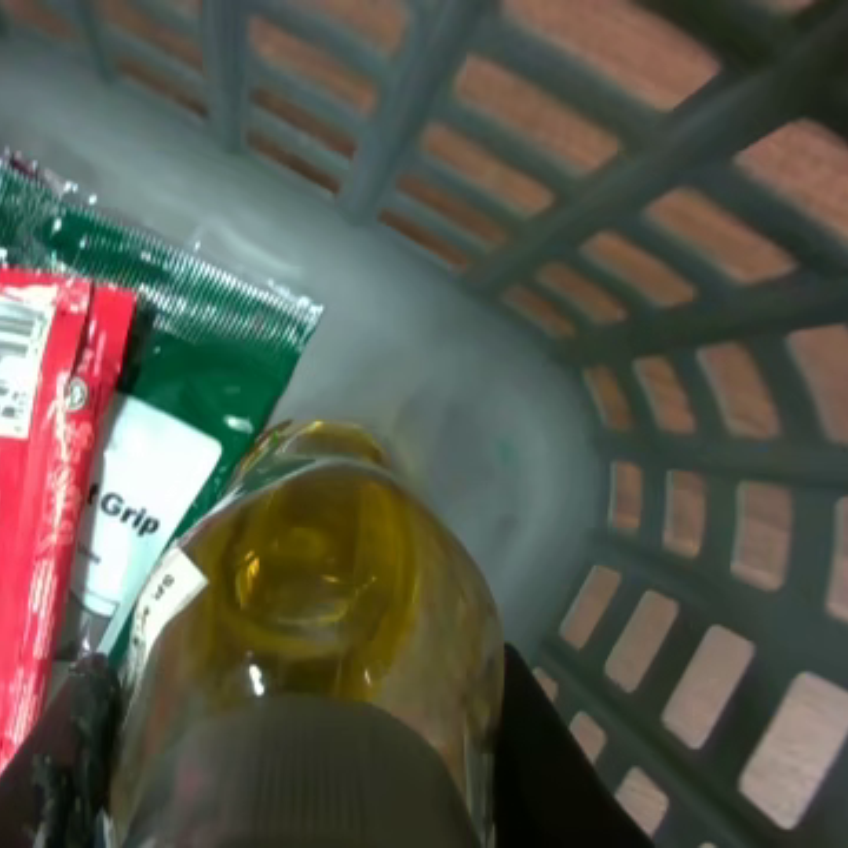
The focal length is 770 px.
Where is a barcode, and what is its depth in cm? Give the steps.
Location: (20, 319)
Opposite edges: (2, 435), (21, 302)
Span in pixels = sqrt((21 - 2)^2 + (435 - 302)^2) = 134 px
True span ≈ 3.1 cm
Depth = focal length * true span / span in pixels = 770 * 3.1 / 134 = 17.8 cm
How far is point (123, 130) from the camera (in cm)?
19.1
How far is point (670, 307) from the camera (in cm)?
13.7
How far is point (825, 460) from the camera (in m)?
0.124
